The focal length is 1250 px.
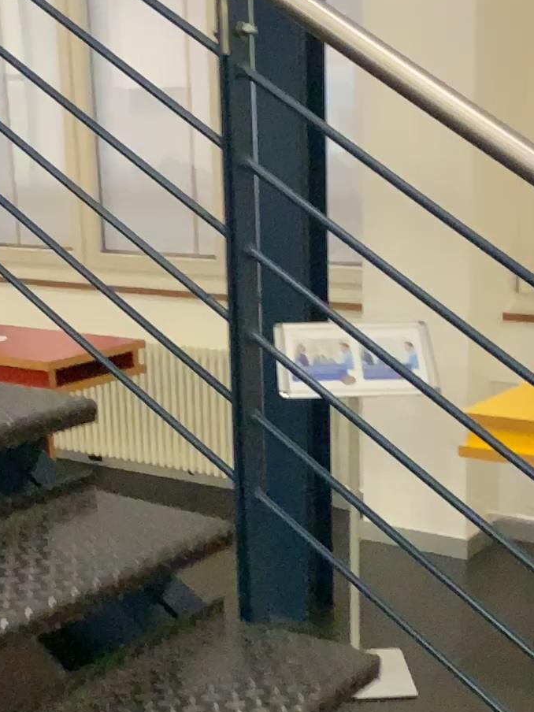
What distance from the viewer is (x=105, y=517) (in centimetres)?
203

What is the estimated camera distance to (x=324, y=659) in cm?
200

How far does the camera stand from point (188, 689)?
1789 millimetres

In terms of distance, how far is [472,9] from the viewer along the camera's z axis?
15.2 ft

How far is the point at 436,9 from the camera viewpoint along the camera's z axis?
458cm

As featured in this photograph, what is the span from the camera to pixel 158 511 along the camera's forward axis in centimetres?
208

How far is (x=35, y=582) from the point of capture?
1.77 m

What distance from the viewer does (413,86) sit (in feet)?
5.11
